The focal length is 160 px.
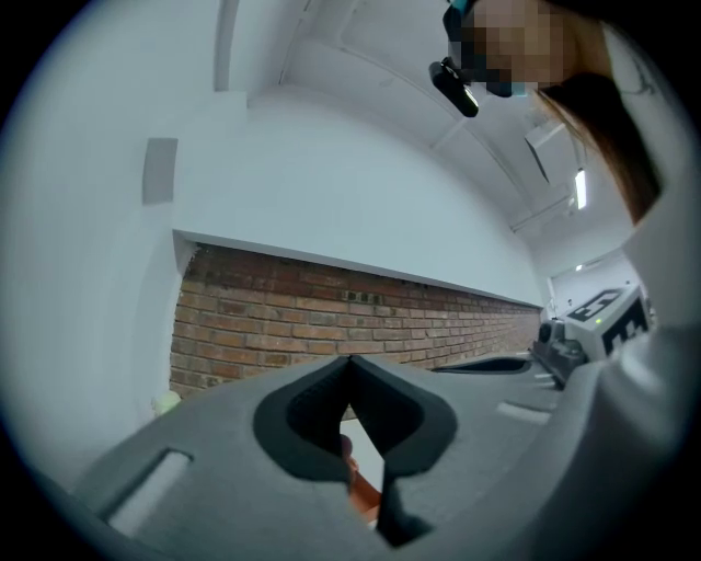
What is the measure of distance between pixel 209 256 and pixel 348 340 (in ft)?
2.287

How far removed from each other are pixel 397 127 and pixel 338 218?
5.386 ft

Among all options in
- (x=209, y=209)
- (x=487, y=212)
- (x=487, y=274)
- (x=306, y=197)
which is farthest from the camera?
(x=487, y=212)

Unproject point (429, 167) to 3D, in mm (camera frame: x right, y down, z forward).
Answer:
(771, -1059, 1334)

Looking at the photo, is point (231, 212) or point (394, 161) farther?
point (394, 161)

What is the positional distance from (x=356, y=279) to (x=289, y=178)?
1.876 ft

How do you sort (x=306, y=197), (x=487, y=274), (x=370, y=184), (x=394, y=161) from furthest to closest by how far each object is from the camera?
(x=487, y=274)
(x=394, y=161)
(x=370, y=184)
(x=306, y=197)

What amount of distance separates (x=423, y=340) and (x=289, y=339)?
0.719 meters

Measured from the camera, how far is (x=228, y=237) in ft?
1.601

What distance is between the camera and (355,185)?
806 millimetres

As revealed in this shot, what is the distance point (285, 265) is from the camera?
0.692 meters

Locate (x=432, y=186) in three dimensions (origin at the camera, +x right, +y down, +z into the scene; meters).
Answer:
(0.682, -0.748, 1.194)

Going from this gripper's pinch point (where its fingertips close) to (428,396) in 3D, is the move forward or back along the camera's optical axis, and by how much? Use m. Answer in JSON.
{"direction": "back", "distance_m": 0.058}

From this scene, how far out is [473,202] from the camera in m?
1.590

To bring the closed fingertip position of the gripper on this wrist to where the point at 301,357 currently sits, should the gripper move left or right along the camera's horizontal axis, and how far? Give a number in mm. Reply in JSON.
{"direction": "left", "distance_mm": 199}

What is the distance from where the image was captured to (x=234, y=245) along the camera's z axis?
54.3 centimetres

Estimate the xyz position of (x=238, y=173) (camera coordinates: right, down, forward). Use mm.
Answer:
(-472, -438, 556)

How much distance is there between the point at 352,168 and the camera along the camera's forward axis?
33.23 inches

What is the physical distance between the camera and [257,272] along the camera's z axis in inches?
25.08

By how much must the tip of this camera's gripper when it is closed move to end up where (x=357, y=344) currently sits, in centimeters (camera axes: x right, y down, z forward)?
(2.7, 25.3, 60.6)

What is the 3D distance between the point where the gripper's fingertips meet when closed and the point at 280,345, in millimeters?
595

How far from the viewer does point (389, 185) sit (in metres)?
0.931

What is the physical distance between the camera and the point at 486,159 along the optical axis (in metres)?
1.575

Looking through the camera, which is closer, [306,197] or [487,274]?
[306,197]

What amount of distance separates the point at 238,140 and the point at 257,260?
640 millimetres

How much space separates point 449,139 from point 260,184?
2167 mm

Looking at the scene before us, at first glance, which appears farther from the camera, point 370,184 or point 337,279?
point 370,184
